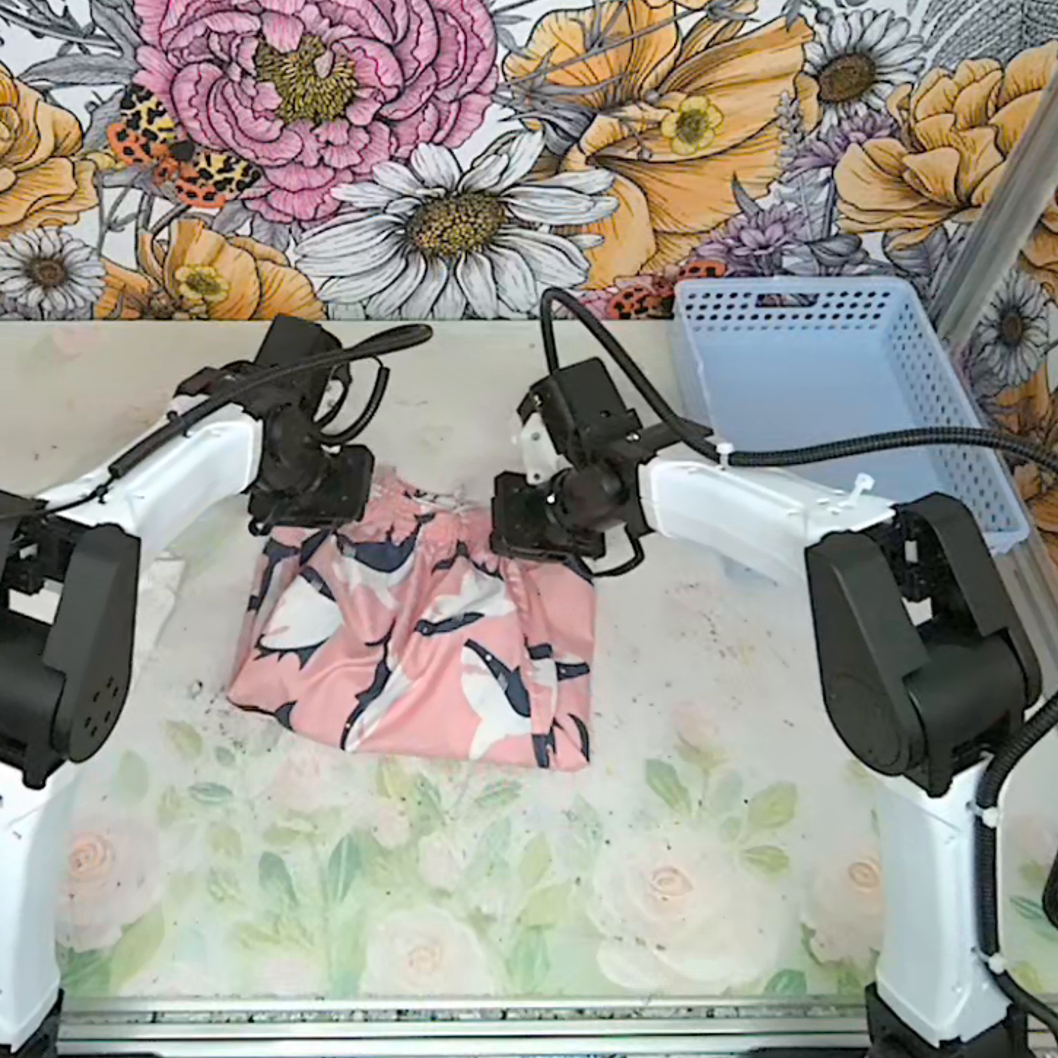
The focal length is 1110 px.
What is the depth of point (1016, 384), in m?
1.17
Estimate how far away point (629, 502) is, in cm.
77.6
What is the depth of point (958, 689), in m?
0.56
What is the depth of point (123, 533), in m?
0.59
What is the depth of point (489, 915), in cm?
84.2
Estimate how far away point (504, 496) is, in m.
0.92
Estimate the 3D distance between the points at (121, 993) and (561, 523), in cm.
48.1
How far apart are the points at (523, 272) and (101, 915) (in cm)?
76.1
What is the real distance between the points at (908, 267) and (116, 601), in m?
1.02
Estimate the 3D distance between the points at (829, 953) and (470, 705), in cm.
31.9
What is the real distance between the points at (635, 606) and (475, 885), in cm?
29.4
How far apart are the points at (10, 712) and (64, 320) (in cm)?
77.3
